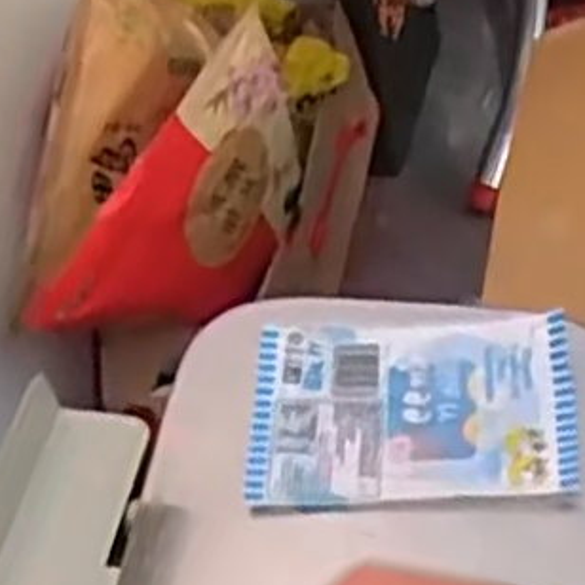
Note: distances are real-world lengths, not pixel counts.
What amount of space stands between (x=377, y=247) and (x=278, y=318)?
921mm

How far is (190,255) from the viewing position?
2.988 feet

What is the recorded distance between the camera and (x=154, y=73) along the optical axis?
0.924 m

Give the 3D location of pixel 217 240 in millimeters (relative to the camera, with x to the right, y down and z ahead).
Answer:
(-53, -38, 955)

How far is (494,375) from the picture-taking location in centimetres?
43.4

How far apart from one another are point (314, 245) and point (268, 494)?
0.854 meters

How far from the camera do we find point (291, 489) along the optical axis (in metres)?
0.419

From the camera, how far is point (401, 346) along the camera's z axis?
0.447 meters

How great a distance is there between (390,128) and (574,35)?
23.71 inches

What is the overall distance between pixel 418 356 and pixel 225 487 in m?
0.079

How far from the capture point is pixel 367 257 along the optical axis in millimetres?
1359

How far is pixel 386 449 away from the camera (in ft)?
1.394

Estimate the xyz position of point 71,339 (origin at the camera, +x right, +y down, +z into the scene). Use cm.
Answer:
(-14.3, 3.0, 88.4)

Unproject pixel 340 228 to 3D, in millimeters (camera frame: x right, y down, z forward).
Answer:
(48, -63, 1305)

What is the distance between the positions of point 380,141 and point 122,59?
554mm

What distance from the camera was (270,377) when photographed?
0.445 metres

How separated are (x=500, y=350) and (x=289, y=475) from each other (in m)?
0.080

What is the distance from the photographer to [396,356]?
44.6cm
